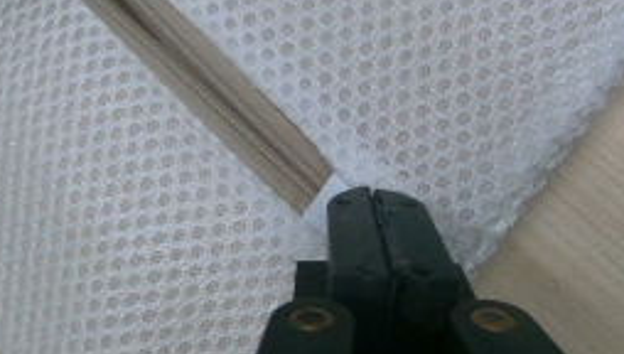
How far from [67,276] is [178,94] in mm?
51

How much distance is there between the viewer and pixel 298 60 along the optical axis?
12.2cm

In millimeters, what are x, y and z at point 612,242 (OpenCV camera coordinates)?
(60, 13, 104)

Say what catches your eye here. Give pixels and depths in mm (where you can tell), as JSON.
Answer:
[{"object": "zipper", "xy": [175, 45], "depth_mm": 130}, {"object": "mesh bag", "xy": [421, 20]}]

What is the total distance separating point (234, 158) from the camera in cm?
12.3

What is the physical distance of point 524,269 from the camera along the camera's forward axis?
0.107 metres

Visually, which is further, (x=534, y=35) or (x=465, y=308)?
(x=534, y=35)

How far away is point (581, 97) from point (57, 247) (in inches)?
4.82

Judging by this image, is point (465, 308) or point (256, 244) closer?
point (465, 308)

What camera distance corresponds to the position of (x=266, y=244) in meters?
0.109

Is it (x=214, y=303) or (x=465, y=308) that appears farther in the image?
(x=214, y=303)

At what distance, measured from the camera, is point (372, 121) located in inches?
4.59

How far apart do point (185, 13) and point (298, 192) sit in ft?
0.172

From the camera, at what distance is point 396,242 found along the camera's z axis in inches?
3.15

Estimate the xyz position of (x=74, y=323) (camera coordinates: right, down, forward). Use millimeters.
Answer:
(-56, 35, 125)

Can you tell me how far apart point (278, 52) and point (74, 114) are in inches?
2.08

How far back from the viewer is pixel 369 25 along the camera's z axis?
0.395 feet

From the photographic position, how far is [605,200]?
10.5cm
